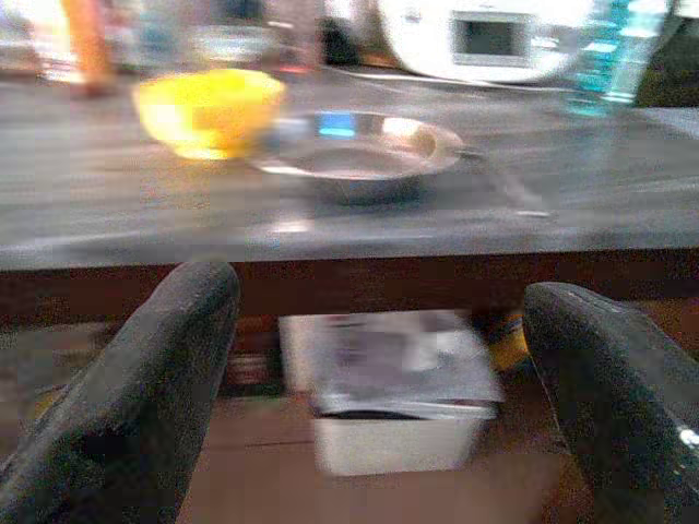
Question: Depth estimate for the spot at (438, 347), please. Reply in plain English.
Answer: Around 85.3 cm.

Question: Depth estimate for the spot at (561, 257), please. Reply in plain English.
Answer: Around 30.8 cm.

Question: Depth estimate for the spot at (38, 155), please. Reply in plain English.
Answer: Around 38.7 cm.

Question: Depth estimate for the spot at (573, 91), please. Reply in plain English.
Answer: Around 56.4 cm.

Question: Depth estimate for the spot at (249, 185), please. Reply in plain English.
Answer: Around 34.7 cm.

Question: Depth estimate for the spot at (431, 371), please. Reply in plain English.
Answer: Around 81.1 cm.

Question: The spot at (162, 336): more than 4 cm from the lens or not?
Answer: Yes

